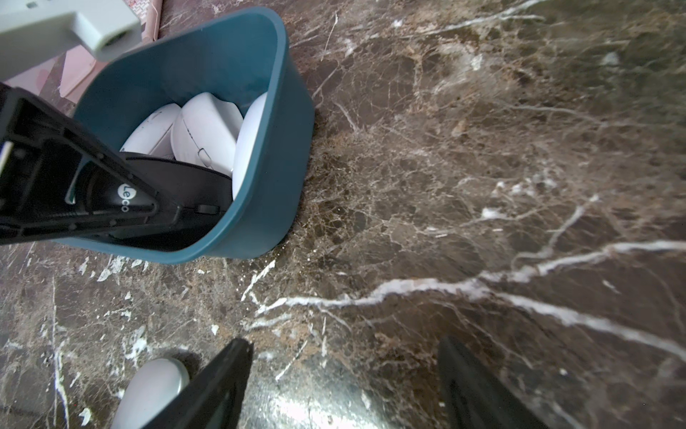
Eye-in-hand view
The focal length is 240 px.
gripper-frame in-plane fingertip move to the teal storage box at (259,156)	4.2 cm left and 5.8 cm up
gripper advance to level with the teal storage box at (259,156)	5.9 cm
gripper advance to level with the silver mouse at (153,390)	3.4 cm
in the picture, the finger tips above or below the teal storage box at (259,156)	below
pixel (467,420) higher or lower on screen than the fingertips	lower
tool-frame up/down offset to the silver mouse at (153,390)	8.7 cm down
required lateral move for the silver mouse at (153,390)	left
